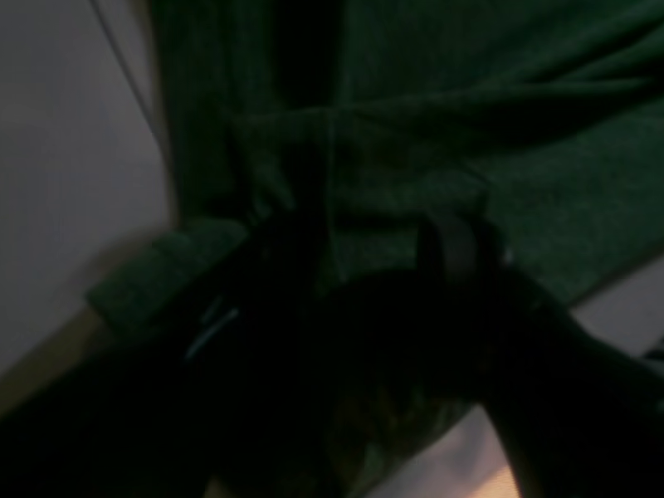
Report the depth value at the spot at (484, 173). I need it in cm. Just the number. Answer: 12
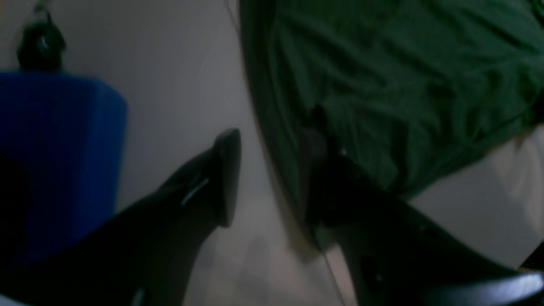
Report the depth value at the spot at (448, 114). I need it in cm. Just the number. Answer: 20
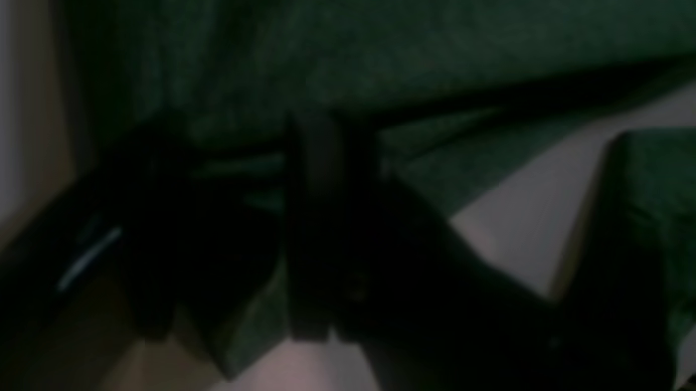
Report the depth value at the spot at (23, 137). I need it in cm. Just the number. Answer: 10
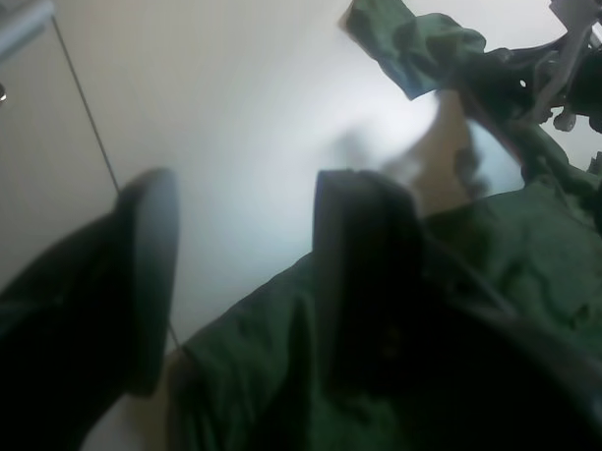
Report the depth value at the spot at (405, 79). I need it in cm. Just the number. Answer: 50
